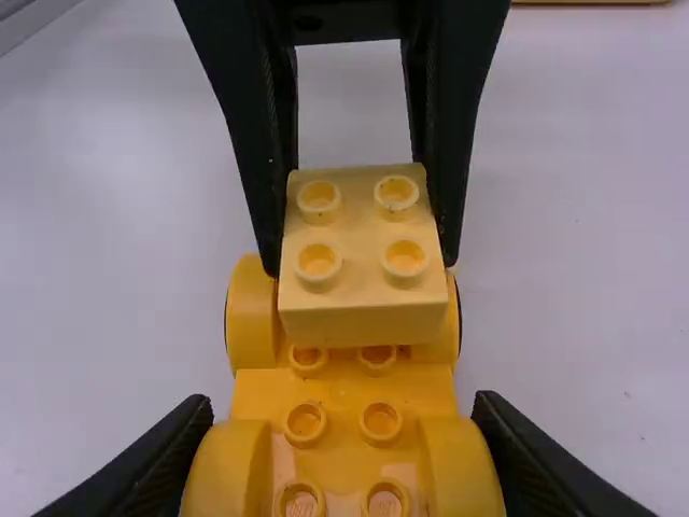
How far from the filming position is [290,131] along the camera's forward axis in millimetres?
111

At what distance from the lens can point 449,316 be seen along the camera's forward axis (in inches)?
3.76

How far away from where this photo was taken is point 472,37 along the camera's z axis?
7.7 cm

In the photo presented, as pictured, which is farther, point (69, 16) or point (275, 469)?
point (69, 16)

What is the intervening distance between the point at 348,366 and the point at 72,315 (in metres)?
0.099

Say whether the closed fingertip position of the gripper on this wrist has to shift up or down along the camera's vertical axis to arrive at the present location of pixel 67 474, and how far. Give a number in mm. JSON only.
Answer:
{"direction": "down", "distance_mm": 17}

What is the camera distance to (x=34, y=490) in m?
0.101

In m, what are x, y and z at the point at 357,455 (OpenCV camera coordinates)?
(0.002, 0.038, 0.083)

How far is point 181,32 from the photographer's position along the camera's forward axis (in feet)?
0.945

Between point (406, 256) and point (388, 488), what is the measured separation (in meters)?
0.044

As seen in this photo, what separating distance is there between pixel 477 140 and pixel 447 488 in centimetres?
15.6

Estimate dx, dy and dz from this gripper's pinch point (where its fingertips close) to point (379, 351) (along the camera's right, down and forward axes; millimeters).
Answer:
(7, -15, 1)

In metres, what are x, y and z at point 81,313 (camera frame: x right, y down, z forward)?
(-0.086, 0.016, 0.137)

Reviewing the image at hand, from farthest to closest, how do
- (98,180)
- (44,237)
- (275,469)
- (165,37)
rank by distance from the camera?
(165,37) → (98,180) → (44,237) → (275,469)

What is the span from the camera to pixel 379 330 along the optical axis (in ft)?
0.279

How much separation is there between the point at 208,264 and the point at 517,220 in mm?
113

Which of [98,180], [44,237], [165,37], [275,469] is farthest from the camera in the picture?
[165,37]

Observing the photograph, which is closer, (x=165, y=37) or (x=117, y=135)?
(x=117, y=135)

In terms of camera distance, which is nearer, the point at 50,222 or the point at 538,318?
the point at 538,318

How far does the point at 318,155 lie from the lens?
7.36 inches

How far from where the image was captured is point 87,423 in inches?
4.42

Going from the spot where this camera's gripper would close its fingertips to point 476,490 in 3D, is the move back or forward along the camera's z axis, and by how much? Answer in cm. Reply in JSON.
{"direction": "back", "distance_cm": 2.3}

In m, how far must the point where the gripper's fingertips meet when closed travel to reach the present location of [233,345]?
0.031

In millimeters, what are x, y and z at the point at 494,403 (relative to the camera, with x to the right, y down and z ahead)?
(30, 28, 85)

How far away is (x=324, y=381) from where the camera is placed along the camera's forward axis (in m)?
0.093

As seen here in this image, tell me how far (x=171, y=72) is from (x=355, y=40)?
16.5 cm

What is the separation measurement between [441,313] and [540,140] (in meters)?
0.142
